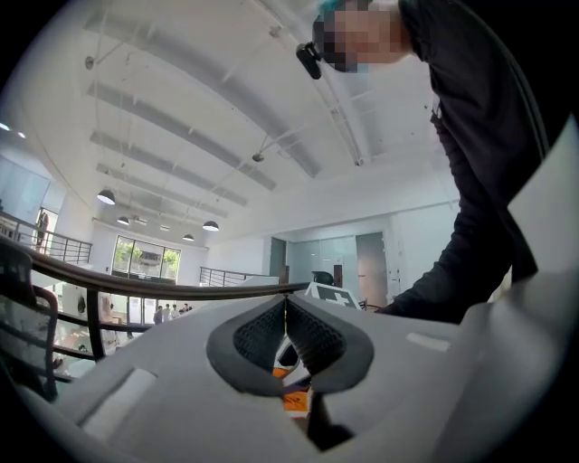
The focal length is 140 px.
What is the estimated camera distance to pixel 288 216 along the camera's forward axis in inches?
148.36

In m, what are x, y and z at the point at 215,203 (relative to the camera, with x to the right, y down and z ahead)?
(-2.807, -1.011, 4.877)

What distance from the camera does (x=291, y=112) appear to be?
1.95m

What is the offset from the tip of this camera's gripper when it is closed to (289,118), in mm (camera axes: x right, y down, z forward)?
(20, -2086, 1958)

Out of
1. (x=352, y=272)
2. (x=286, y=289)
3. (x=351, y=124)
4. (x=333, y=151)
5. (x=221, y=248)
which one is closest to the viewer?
(x=286, y=289)

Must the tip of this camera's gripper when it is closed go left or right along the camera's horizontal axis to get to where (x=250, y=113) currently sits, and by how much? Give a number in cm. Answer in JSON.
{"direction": "left", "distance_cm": 66.4}

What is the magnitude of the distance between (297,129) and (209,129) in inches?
74.97

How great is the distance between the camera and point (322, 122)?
2079 millimetres

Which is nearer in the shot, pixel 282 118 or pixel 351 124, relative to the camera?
pixel 351 124

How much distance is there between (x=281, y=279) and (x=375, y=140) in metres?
3.88

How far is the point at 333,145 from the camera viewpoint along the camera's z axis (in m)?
2.55

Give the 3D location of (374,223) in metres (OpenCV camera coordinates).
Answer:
(2.454, -0.177, 3.543)

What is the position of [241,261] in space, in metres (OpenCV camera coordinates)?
(-1.750, 1.180, 4.834)

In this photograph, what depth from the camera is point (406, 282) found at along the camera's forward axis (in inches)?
76.96

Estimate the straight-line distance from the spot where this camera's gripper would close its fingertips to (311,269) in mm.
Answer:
5057

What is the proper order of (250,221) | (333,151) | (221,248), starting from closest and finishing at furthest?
(333,151), (250,221), (221,248)

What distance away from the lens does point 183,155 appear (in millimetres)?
2794

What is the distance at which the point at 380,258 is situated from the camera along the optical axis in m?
3.68

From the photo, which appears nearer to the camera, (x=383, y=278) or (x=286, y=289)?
(x=286, y=289)

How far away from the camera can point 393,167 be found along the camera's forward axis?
2310mm

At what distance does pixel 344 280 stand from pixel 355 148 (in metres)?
3.80

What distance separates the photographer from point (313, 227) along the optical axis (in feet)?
10.76

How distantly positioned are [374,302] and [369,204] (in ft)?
9.89

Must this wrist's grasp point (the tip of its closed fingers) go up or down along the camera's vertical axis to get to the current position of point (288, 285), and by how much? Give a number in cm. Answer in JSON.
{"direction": "down", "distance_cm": 46.6}

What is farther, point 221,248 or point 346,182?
point 221,248

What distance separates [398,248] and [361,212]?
122.3 cm

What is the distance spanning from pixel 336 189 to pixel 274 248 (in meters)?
2.98
